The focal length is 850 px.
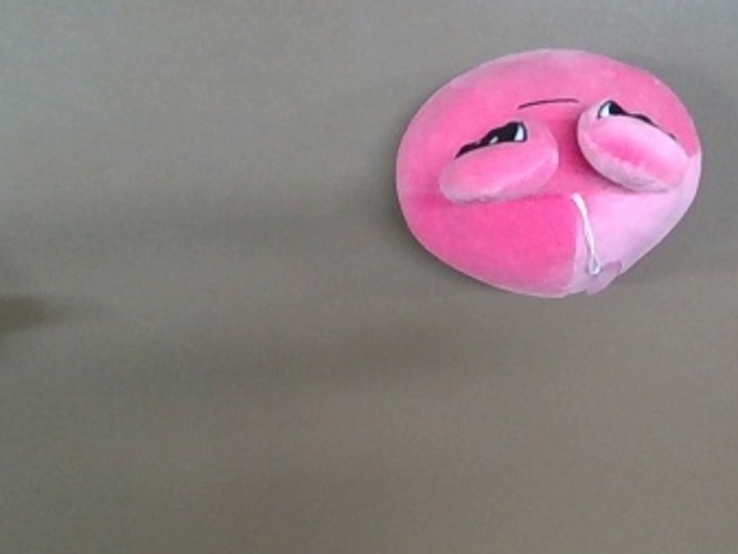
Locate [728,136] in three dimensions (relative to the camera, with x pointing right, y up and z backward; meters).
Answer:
(0.253, 0.099, -0.567)

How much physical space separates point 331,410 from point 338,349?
0.05m

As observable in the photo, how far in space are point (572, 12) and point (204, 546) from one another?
50.9 cm

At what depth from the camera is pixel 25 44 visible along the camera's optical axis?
2.109 feet

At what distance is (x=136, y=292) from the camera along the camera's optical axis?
26.58 inches

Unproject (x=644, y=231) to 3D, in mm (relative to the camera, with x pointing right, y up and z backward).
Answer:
(154, 26, -459)

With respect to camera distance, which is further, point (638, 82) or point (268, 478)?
point (268, 478)

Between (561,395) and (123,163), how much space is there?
0.37 meters

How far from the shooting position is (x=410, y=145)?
0.54m

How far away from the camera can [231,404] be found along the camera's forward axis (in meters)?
0.69

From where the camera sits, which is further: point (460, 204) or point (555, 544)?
point (555, 544)

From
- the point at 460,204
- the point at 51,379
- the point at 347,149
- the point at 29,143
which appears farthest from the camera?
the point at 51,379

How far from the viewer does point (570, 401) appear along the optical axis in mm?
635

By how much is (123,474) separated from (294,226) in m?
0.25

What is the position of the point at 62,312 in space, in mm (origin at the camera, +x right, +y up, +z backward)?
(-231, -27, -690)

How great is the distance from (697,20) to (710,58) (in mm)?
27

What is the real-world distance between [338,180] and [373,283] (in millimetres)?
80

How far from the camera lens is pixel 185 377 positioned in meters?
0.69

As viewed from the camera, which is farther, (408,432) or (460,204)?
(408,432)

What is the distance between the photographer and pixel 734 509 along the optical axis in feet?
2.08

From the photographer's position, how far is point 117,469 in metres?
0.72

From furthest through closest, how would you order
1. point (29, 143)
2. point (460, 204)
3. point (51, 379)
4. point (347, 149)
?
point (51, 379)
point (29, 143)
point (347, 149)
point (460, 204)

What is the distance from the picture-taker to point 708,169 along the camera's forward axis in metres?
0.57
